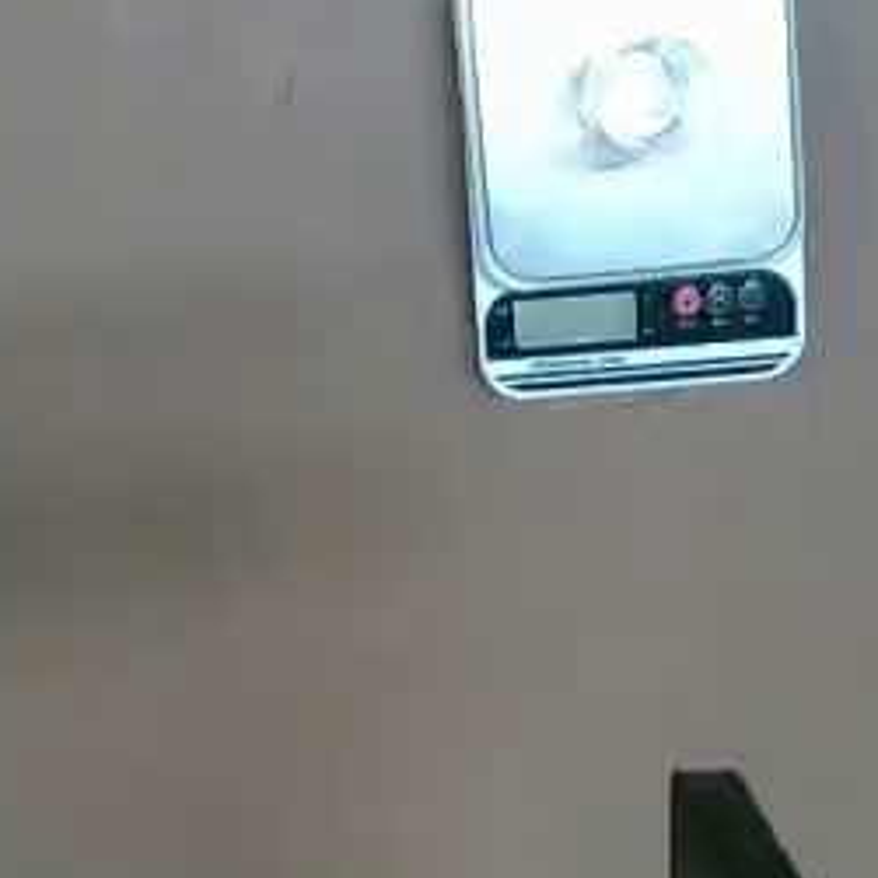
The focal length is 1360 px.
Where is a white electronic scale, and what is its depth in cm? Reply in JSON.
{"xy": [634, 323], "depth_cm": 60.8}
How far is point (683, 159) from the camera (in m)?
0.585
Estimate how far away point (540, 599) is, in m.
0.647
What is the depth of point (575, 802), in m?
0.663
